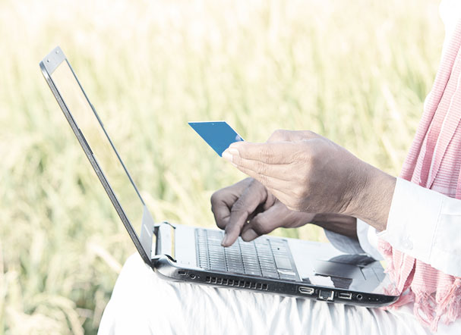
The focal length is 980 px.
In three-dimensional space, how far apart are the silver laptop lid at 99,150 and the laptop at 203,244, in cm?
That's roughly 15.7 centimeters.
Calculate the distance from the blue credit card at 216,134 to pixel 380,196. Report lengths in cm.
The distance is about 17.2 centimeters.
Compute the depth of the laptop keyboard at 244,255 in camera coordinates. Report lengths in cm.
Roughly 108.7 centimeters from the viewpoint.
